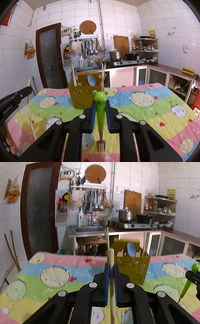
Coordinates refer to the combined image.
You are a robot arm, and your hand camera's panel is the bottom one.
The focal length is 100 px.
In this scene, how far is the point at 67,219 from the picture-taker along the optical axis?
1500 mm

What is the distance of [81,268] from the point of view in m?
0.45

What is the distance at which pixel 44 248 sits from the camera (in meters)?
1.52

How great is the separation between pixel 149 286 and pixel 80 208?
4.777ft

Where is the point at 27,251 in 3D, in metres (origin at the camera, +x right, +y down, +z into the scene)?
(-1.280, 0.145, 1.402)

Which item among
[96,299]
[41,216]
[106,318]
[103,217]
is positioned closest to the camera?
[96,299]

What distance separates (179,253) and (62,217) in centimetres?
195.9

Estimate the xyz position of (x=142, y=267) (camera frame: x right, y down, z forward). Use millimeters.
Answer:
(149, 89, 325)

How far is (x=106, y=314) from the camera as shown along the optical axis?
0.23 meters

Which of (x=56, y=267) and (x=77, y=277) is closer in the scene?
(x=77, y=277)

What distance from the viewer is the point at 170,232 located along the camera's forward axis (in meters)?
1.43

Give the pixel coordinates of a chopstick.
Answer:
(112, 300)

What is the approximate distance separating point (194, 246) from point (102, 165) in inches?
80.81

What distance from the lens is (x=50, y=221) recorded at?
4.653 ft

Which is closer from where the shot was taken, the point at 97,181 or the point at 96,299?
the point at 96,299

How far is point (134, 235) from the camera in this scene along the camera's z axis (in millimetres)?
1400

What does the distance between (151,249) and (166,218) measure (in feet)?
3.15

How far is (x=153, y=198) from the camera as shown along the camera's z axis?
1766 mm
